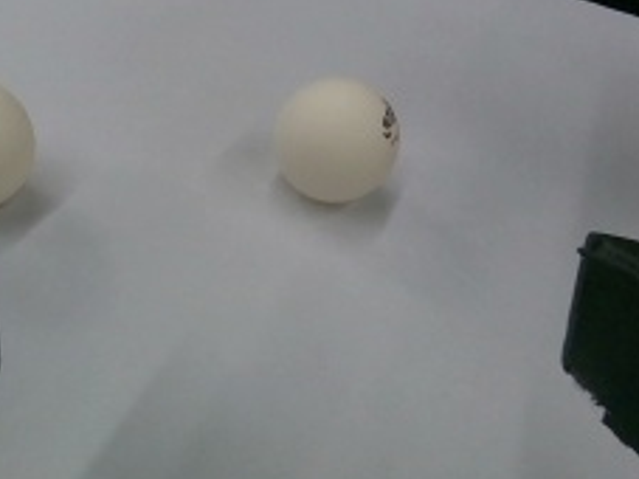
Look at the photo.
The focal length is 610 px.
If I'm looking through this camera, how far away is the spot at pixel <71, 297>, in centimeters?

15.9cm

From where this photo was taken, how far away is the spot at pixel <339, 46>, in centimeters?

29.1cm

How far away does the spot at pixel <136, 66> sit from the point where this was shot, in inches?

9.6in

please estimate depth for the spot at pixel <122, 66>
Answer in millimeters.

242mm

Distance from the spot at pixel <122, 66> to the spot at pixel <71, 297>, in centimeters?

12.2cm

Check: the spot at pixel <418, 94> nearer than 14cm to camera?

No

